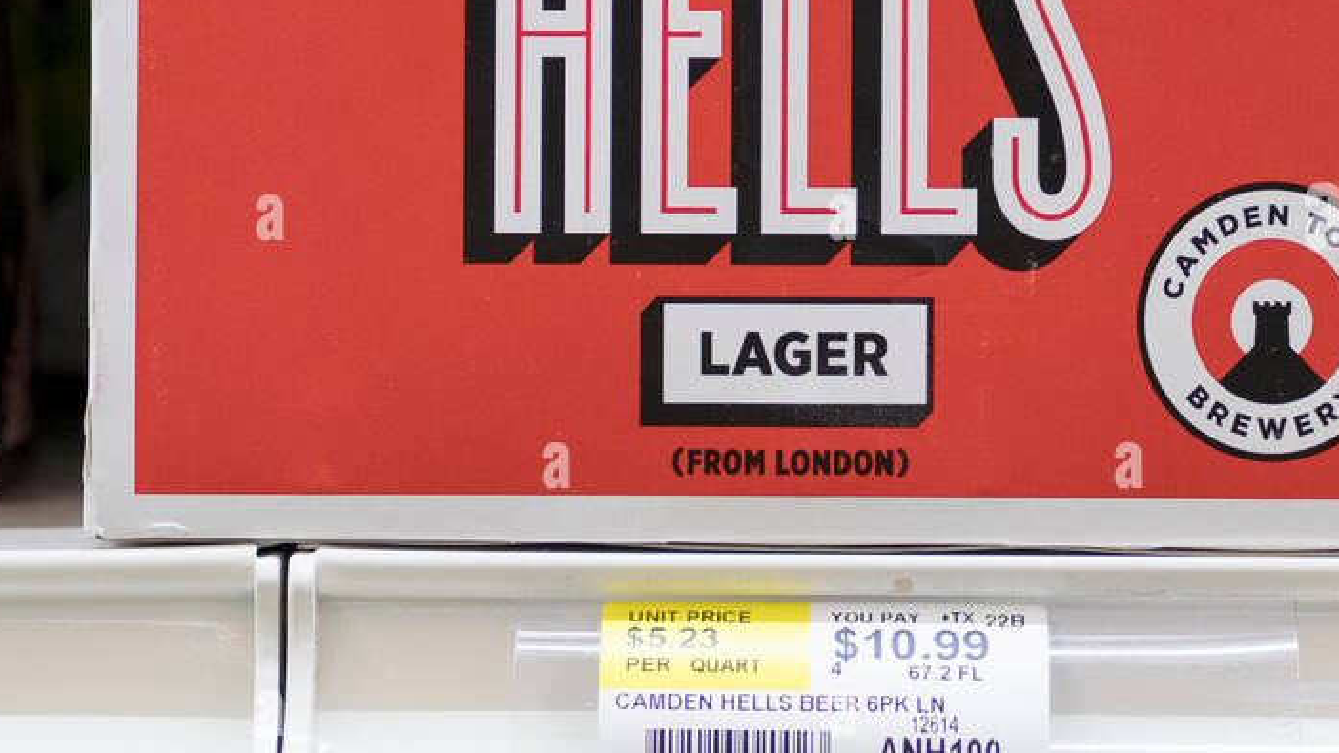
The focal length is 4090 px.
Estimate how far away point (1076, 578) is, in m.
0.533
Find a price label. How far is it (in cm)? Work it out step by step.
Pixel: (826, 685)
Edges: (597, 685), (1050, 691)
Size in pixels = √((1050 − 597)² + (691 − 685)²) = 453 px
Actual size ≈ 5.8 cm
Distance from the camera = focal length × actual size ÷ size in pixels = 4090 × 5.8 ÷ 453 = 52.4 cm
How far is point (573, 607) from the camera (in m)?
0.537
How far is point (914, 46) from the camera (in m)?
0.537
